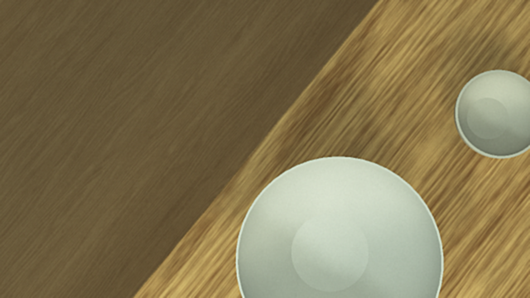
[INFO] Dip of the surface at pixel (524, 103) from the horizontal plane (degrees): 54
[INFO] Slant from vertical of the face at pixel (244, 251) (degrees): 19
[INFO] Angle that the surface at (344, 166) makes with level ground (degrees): 69
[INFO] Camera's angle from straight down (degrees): 5
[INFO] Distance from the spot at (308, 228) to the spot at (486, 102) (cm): 31.7
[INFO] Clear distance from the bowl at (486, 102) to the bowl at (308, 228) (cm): 11.9
